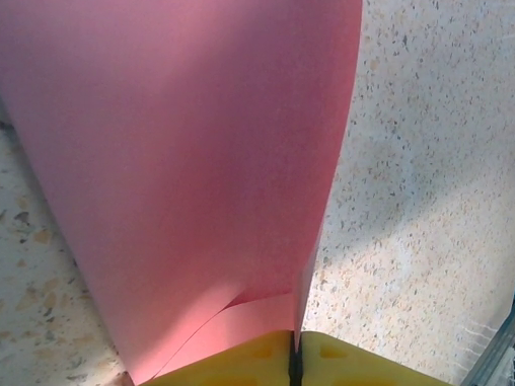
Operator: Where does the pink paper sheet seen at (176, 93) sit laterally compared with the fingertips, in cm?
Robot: Left by 2.9 cm
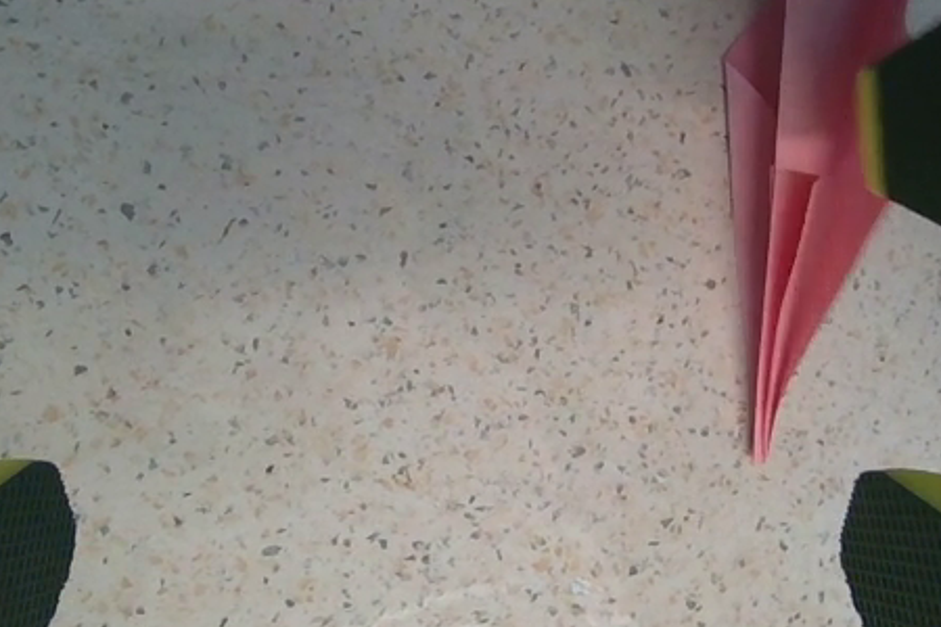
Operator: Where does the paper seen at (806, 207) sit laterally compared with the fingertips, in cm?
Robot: Right by 11.5 cm
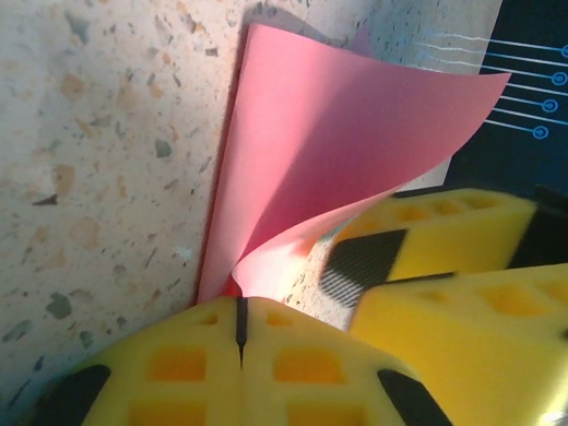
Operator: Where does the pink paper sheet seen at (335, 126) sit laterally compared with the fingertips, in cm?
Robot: Right by 2.1 cm
